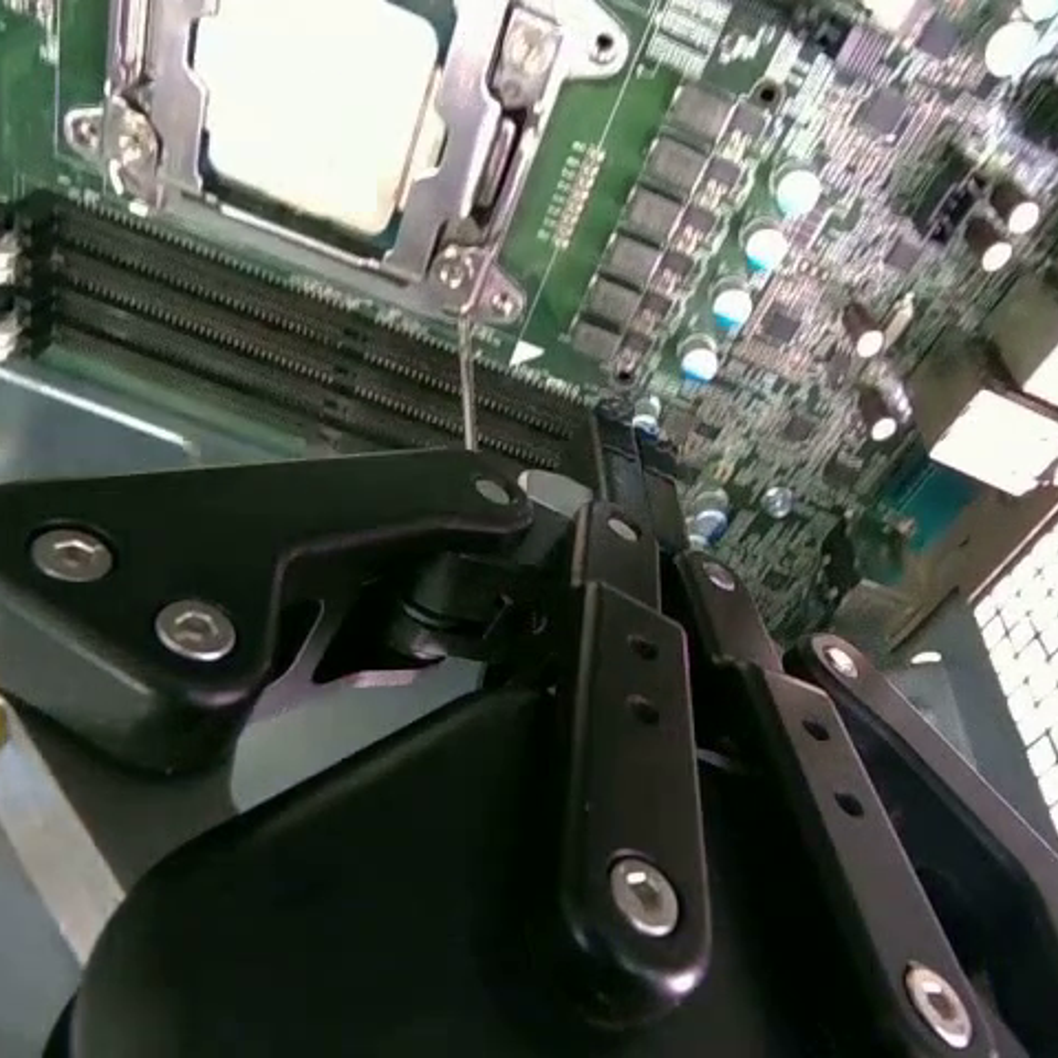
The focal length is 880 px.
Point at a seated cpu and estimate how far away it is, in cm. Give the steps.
Position in the image: (314, 113)
Edge pixels: (196, 65), (412, 128)
Apparent size = sqrt((412 - 196)**2 + (128 - 65)**2) = 225 px
True size ~ 4.3 cm
Distance = focal length * true size / apparent size = 880 * 4.3 / 225 = 16.8 cm
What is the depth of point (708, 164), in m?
0.171
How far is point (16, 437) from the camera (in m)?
0.203
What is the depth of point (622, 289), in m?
0.185
